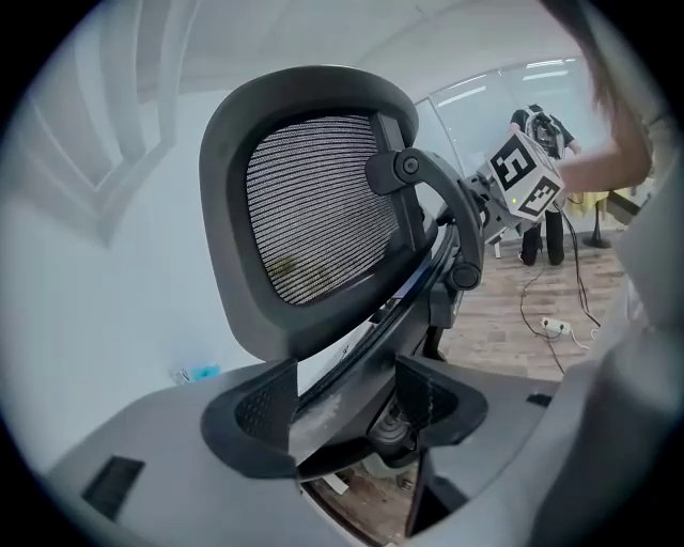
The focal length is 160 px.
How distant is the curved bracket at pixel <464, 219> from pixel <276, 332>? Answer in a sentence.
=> Measured point to point, pixel <276, 332> and the curved bracket at pixel <464, 219> are 159 mm apart.
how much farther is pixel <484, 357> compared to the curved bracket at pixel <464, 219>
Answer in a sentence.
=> Subtracting the depth of the curved bracket at pixel <464, 219> from that of pixel <484, 357> gives 679 mm.
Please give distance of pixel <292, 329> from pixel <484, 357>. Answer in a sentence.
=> Pixel <484, 357> lies at a distance from pixel <292, 329> of about 1286 mm.
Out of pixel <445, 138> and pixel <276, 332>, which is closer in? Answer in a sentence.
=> Out of pixel <445, 138> and pixel <276, 332>, closest to the camera is pixel <276, 332>.
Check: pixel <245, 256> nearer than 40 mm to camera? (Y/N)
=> N.
